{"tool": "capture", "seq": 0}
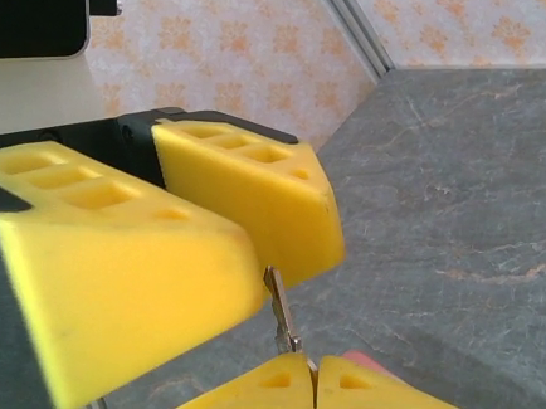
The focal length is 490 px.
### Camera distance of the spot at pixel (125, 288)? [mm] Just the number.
77

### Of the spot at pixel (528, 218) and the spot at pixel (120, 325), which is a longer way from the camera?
spot at pixel (528, 218)

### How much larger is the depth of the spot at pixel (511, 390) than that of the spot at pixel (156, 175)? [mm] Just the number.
236

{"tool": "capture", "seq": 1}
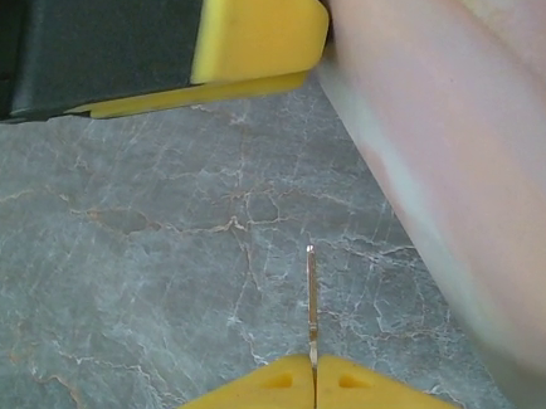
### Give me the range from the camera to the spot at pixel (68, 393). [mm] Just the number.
286

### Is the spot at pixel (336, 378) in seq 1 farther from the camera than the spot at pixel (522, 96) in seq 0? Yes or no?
no

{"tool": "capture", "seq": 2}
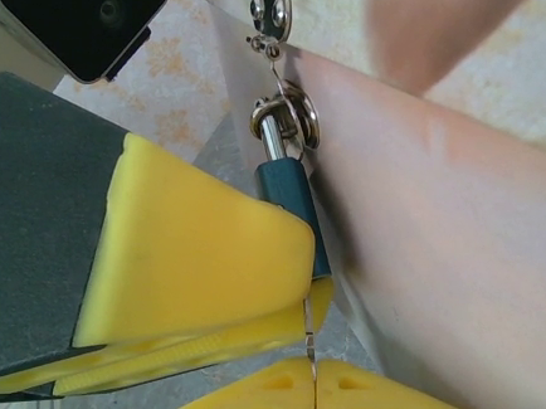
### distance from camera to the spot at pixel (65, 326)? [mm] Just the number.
74

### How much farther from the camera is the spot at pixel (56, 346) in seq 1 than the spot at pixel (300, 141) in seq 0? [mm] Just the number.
178

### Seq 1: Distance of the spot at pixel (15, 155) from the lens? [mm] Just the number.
440

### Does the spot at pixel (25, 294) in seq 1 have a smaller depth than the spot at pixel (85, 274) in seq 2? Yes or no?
no

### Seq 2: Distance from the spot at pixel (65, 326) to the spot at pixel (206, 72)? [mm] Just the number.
638

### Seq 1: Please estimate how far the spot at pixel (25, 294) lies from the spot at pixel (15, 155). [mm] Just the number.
149

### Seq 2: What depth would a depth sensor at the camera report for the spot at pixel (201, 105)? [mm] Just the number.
685

